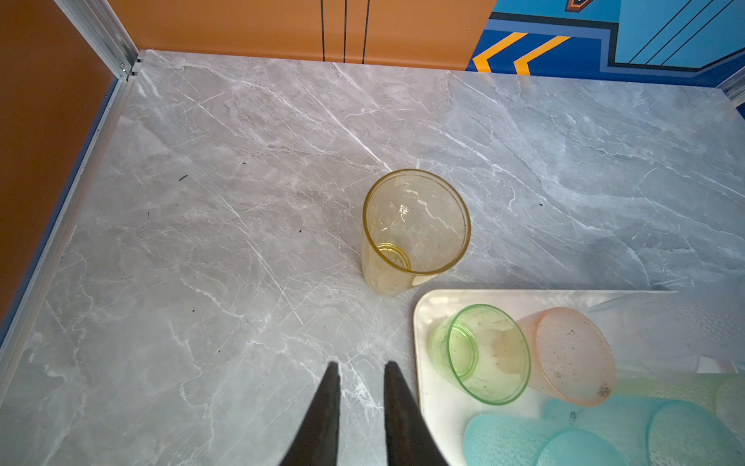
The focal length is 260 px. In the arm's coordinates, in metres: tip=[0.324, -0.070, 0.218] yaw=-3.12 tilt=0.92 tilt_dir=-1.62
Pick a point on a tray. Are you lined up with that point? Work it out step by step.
Tray: at (448, 408)
Spot straight below the gripper: (341, 368)
Error right in the image ≈ 0.112 m
Error up in the image ≈ -0.035 m
Image right, in the arm's axes = (cos(yaw), sin(yaw)) = (cos(-3.12), sin(-3.12)) = (-1.000, -0.022)
Image up, in the arm's axes = (-sin(yaw), cos(yaw)) = (0.022, -1.000)
Move = error right × image right + error up × image up = 0.112 × (-1.000, -0.022) + (-0.035) × (0.022, -1.000) = (-0.113, 0.033) m
New position = tip + move = (0.324, -0.070) + (-0.113, 0.033) = (0.211, -0.037) m
Length of the move = √((-0.113)² + 0.033²) = 0.118 m
Lined up (within 0.02 m)? 0.118 ≥ 0.02, so no
